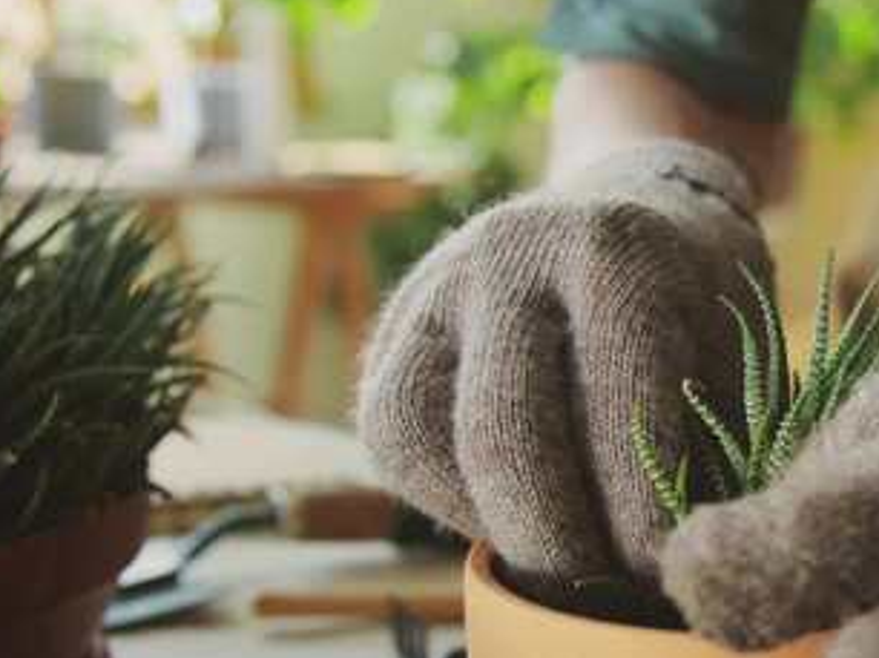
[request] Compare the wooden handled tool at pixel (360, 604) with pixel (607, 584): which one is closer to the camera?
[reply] pixel (607, 584)
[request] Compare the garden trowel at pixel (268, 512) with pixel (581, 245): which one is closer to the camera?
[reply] pixel (581, 245)
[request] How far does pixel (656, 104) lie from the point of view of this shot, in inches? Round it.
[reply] about 67 in
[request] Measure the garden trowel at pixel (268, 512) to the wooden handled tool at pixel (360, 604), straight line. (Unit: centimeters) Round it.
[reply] about 23 cm
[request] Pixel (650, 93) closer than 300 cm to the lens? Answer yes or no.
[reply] yes
